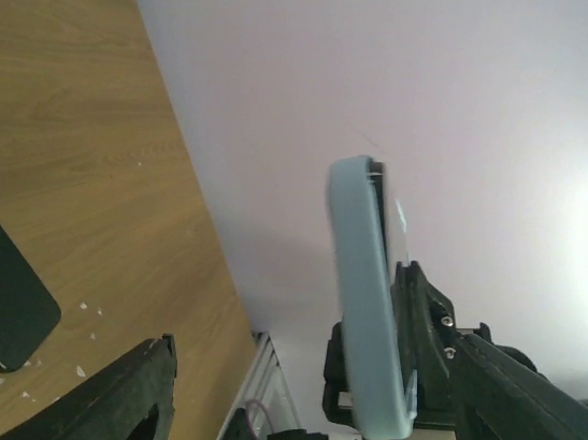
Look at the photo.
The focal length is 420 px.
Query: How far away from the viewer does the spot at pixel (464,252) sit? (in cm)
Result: 76.0 cm from the camera.
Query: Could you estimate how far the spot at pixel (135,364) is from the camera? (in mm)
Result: Approximately 81 mm.
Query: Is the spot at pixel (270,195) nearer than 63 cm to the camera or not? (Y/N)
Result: N
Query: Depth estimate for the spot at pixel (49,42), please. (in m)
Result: The depth is 0.463 m.
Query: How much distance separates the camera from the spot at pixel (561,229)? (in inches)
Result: That's 28.3 in.
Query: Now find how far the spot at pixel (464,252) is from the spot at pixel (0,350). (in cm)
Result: roughly 69.0 cm
